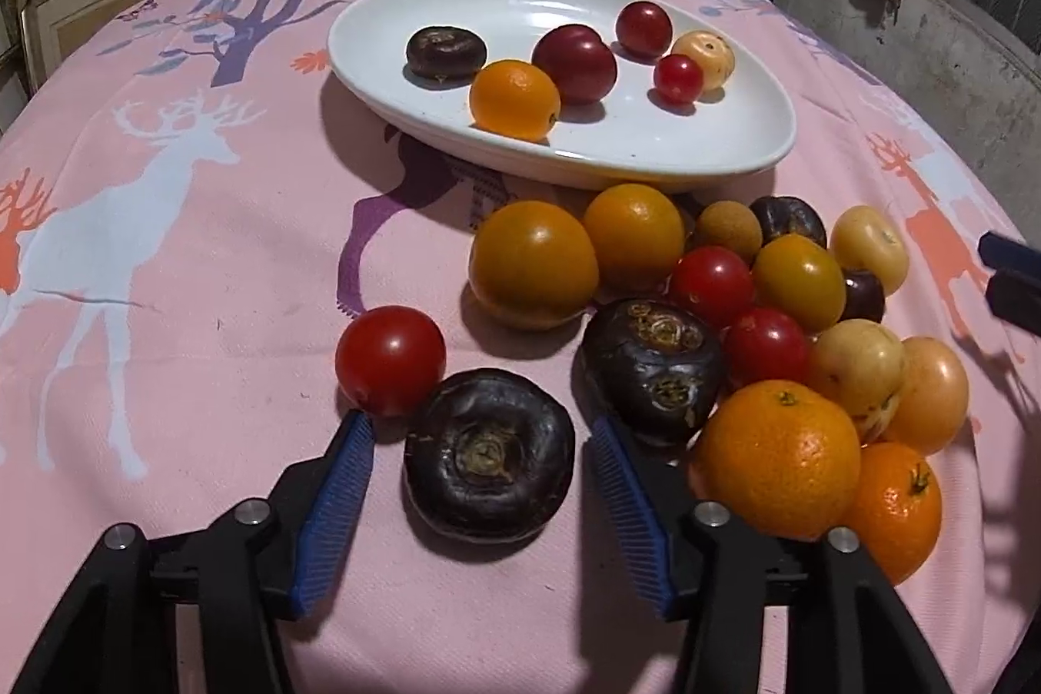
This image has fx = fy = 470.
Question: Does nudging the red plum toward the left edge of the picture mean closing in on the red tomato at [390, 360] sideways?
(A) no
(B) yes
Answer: B

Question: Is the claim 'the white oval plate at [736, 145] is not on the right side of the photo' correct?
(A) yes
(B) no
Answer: B

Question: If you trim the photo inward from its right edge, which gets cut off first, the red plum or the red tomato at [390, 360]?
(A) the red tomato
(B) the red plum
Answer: B

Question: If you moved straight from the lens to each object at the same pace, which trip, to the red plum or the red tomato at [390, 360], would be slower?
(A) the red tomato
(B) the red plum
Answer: B

